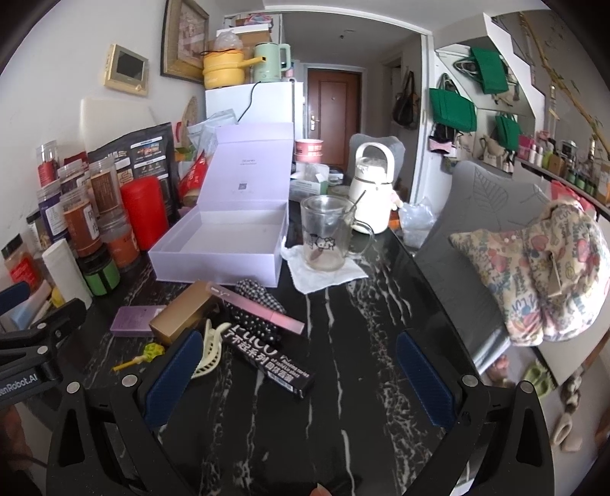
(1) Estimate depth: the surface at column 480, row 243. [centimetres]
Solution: I'd estimate 33.9 centimetres.
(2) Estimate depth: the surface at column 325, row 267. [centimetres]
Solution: I'd estimate 38.0 centimetres.
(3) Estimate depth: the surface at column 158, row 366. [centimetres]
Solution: I'd estimate 7.2 centimetres.
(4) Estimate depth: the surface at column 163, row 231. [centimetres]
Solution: I'd estimate 46.4 centimetres.
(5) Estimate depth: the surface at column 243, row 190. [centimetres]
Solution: I'd estimate 52.1 centimetres.
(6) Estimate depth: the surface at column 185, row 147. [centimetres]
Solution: I'd estimate 69.4 centimetres.
